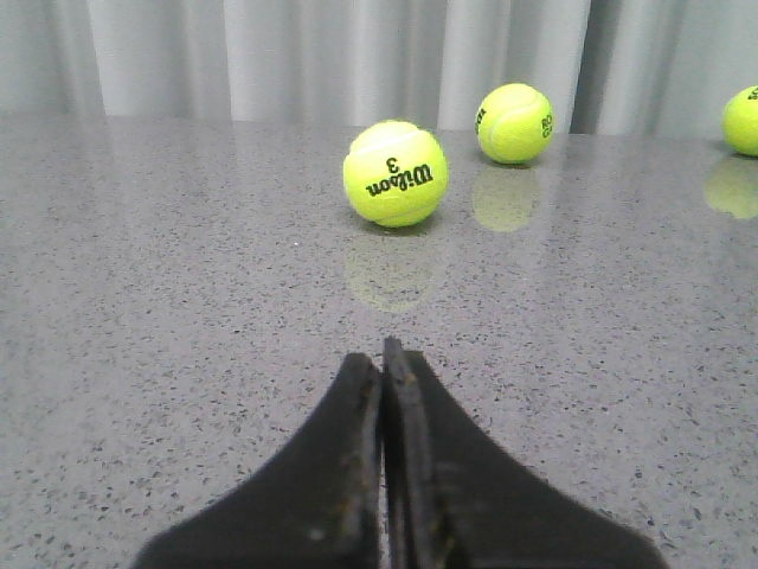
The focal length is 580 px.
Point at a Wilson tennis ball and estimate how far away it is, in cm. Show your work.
Pixel: (740, 112)
Opposite edges: (740, 93), (740, 152)
Span in the image = 152 - 93 = 59 px
Real span ≈ 5.5 cm
Distance from the camera = focal length · real span / span in the image = 580 · 5.5 / 59 = 54.1 cm
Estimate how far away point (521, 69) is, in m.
0.629
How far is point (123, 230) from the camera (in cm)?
36.7
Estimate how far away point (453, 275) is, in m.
0.323
